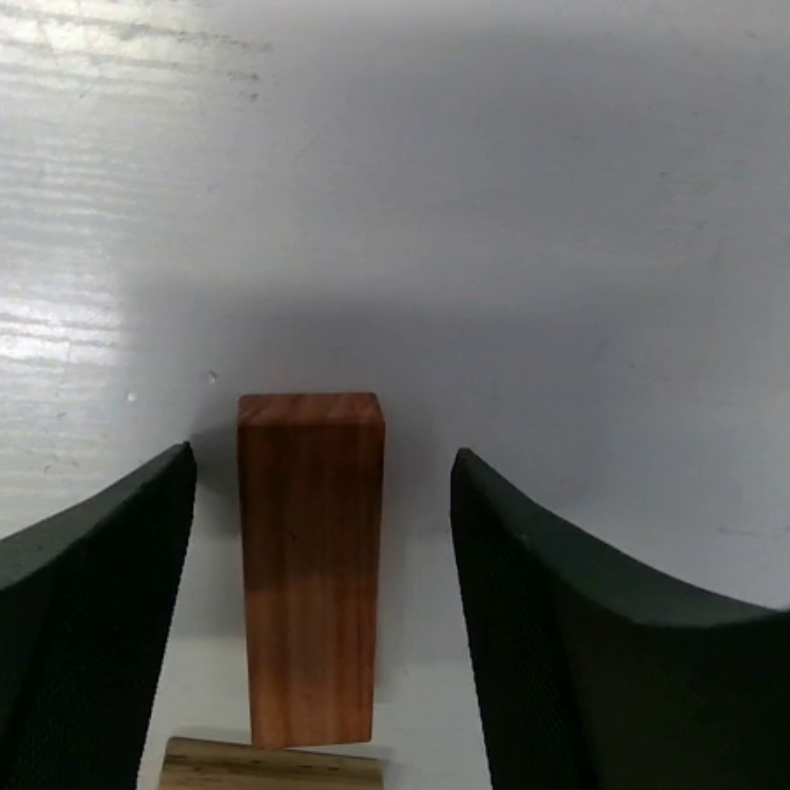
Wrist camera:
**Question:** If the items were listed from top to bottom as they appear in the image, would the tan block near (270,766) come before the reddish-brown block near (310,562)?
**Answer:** no

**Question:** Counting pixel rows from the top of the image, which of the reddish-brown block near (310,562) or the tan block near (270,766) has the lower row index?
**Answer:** the reddish-brown block

